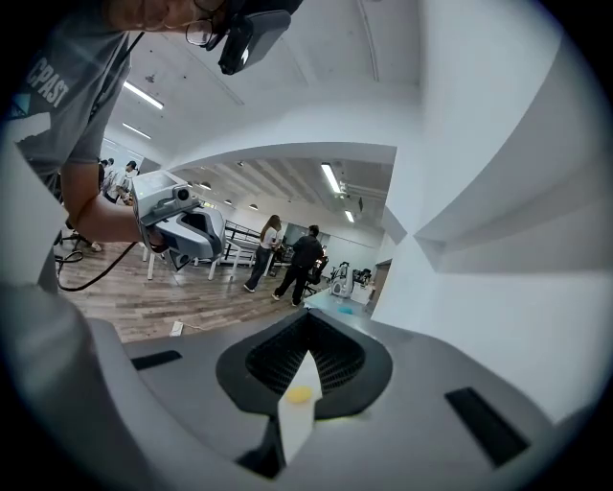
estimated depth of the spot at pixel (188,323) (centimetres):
114.8
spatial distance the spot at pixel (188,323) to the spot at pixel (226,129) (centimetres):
284.4
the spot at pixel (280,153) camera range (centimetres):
139.5
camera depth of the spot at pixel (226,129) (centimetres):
187.5
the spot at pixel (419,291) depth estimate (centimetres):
57.3
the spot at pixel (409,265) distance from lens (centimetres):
61.7
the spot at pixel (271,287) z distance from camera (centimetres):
319.6
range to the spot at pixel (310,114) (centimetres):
115.1
